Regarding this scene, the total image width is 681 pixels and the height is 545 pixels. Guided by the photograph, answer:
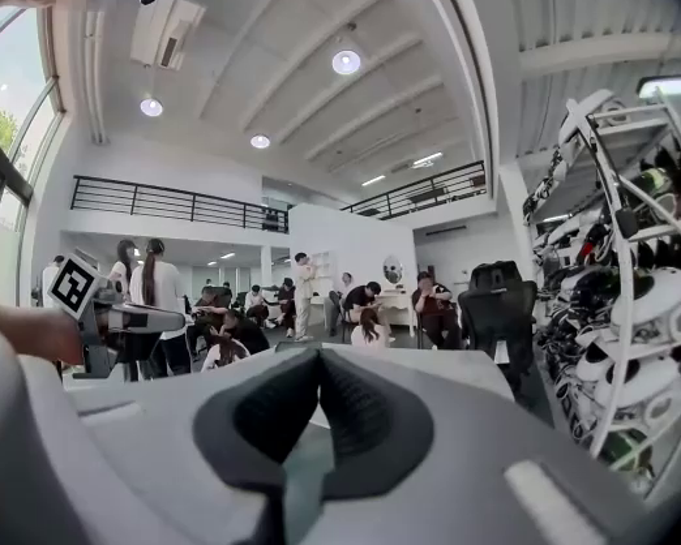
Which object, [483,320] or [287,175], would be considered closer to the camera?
[483,320]

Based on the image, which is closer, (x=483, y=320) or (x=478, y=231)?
(x=483, y=320)

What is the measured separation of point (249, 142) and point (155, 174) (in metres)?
3.390

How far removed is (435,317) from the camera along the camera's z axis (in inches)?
92.15

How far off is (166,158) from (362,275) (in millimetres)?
6396

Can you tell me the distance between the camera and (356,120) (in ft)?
18.173

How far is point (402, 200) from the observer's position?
19.055 feet

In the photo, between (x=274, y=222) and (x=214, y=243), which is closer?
(x=214, y=243)

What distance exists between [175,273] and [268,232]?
4.675 metres

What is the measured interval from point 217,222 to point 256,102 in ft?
12.488

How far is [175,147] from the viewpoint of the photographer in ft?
12.838

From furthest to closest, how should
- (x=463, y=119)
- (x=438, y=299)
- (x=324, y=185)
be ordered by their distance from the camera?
(x=324, y=185) > (x=463, y=119) > (x=438, y=299)

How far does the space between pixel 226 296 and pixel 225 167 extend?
4518 mm

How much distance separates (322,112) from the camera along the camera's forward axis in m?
5.168

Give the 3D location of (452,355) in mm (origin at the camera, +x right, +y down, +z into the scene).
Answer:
(552, 413, 896)

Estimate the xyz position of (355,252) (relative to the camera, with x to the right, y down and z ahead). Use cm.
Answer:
(37.0, -48.9, 478.9)

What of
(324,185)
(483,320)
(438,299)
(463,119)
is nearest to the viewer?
(483,320)

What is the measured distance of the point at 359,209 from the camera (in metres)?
7.081

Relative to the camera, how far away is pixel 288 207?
294.53 inches

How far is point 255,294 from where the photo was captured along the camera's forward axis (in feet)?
15.213

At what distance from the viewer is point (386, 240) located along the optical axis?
4.323 metres

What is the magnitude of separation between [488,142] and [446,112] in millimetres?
4996

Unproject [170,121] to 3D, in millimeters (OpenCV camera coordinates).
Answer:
(-5133, -4546, 3652)
